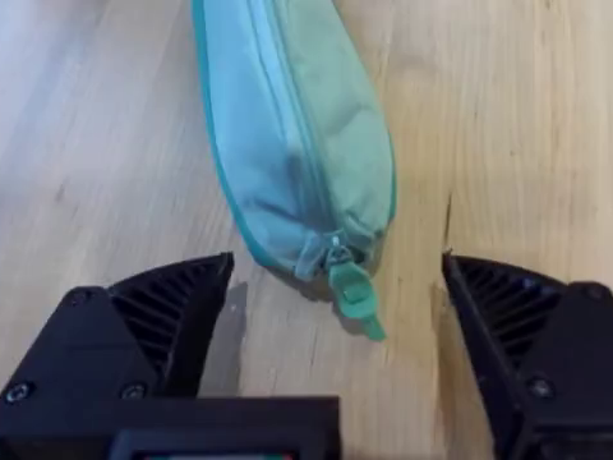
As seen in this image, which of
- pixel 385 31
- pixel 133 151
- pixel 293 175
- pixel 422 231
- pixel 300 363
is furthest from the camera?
pixel 385 31

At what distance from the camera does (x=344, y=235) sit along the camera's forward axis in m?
0.187

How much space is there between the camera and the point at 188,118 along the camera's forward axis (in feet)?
0.907

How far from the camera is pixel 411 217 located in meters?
0.253

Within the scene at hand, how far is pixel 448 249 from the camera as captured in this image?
0.807ft

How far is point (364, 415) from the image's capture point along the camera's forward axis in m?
0.220

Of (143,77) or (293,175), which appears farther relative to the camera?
(143,77)

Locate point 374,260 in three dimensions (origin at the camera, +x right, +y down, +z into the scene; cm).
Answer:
(3.6, 1.6, 24.5)

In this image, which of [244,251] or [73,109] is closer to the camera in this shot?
[244,251]

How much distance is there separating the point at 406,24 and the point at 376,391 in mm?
224

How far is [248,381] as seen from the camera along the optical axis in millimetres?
227

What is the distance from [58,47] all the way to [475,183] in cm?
26.5

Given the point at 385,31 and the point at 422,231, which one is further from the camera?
the point at 385,31

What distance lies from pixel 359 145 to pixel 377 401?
12.1 centimetres

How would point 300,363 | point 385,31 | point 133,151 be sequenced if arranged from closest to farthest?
point 300,363 < point 133,151 < point 385,31

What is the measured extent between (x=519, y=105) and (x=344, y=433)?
211 millimetres

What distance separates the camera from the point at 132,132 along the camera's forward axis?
274 millimetres

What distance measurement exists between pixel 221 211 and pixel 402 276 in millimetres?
103

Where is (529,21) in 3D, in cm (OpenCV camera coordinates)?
(14.6, -13.7, 29.6)

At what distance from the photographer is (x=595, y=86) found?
0.913 feet

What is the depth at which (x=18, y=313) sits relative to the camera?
9.51 inches

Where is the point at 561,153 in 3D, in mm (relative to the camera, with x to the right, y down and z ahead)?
(148, -44, 263)

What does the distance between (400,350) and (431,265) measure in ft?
0.156
